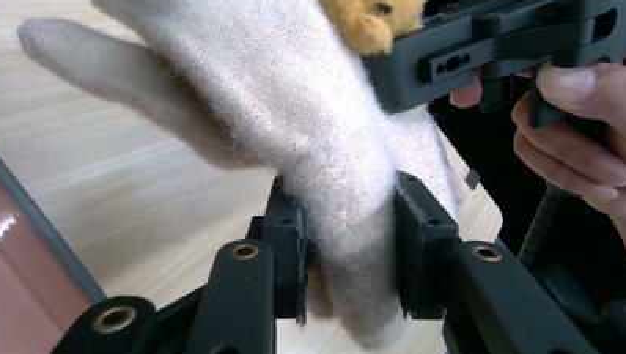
### Find the real distance, not the image one, between point (103, 283) and the fuzzy cream glove at pixel (296, 88).
A) 11.3 in B) 8.0 in
B) 8.0 in

### Give the depth of the fuzzy cream glove at pixel (296, 88) relative to the camera.
A) 1.7 in B) 3.1 in
B) 3.1 in

### Say the depth of point (103, 283).
A) 15.1 in B) 4.6 in C) 8.3 in
C) 8.3 in

